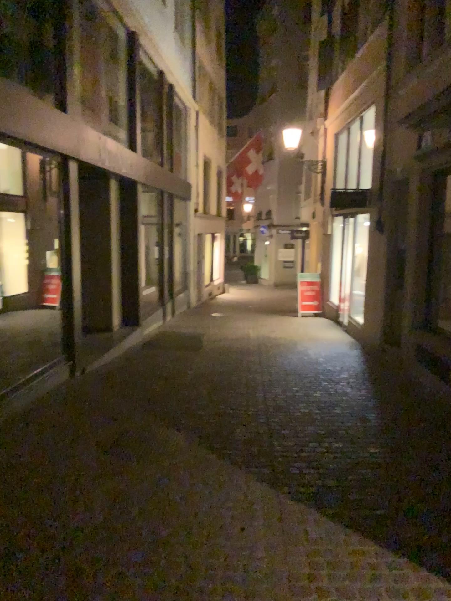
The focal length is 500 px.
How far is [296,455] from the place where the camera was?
395cm

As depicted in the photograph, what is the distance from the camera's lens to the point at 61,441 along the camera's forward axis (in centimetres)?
407

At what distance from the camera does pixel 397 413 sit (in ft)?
15.9

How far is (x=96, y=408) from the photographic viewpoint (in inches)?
192

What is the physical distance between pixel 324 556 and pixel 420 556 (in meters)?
0.51

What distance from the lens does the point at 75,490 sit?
327 cm

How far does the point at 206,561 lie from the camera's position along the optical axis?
257 centimetres

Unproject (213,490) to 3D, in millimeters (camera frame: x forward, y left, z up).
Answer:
(3346, 72, -1310)

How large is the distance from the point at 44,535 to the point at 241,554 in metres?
1.08

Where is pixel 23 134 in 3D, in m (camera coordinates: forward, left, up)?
(4.63, 1.85, 1.48)

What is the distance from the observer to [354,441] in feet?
13.8

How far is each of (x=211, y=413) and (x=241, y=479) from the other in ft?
4.74

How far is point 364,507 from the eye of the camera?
3.15 metres

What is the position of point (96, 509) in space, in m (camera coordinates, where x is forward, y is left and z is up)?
(3.04, 0.78, -1.30)

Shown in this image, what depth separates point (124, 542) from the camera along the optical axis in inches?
107
